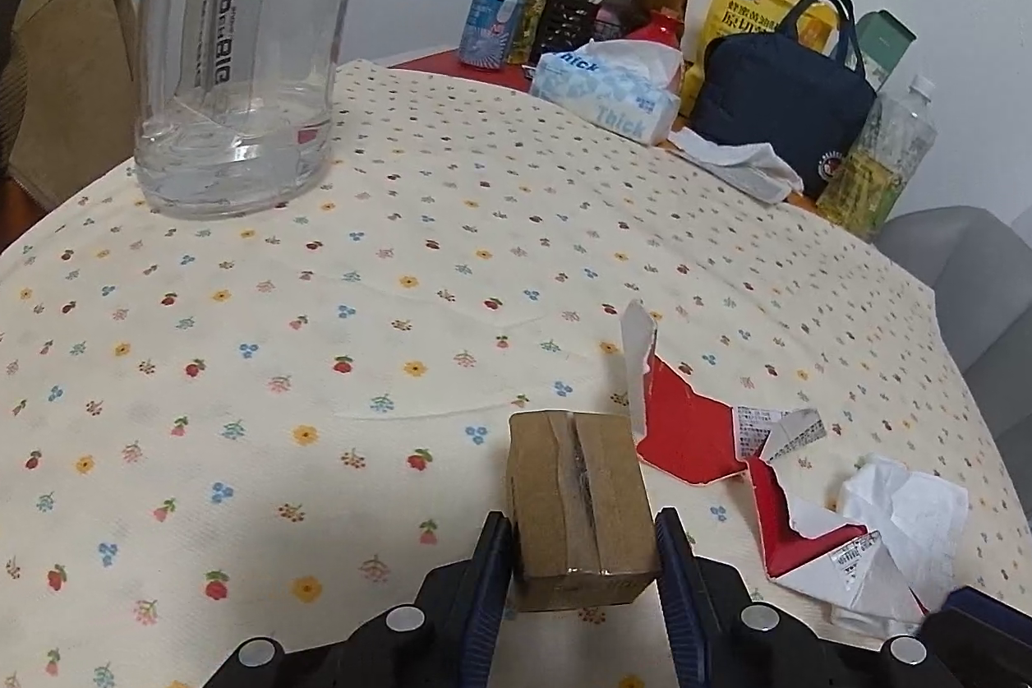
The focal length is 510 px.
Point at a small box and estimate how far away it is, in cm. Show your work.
Position in the image: (577, 492)
Edges: (511, 513), (647, 503)
Apparent size = √((647 − 511)² + (513 − 503)²) = 136 px
Actual size ≈ 3.2 cm
Distance = focal length × actual size / apparent size = 510 × 3.2 / 136 = 12.0 cm
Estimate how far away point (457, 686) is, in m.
0.065
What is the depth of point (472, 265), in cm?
22.4
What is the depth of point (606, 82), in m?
0.417
